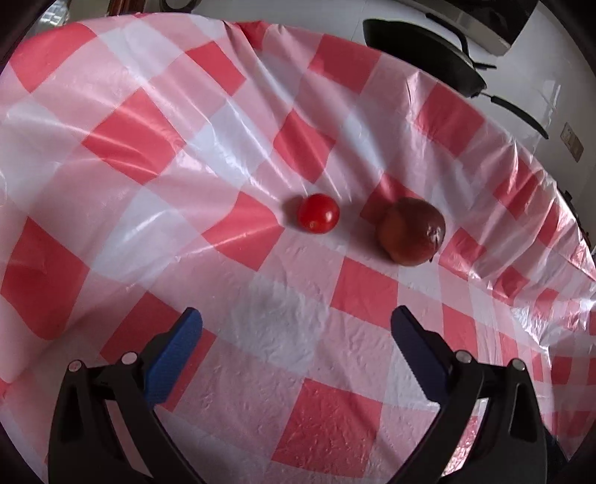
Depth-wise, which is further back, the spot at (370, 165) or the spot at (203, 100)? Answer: The spot at (370, 165) is farther.
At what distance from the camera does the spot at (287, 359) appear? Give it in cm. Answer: Estimated at 12.5 cm.
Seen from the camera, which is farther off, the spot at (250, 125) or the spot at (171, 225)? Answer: The spot at (250, 125), it's more distant.
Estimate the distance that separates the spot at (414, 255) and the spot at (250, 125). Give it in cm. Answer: I get 17.6 cm.
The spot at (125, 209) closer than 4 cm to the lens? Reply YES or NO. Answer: NO
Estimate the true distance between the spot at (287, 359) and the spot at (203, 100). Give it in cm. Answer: It comes to 18.6 cm.
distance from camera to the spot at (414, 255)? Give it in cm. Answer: 18.0 cm or so.
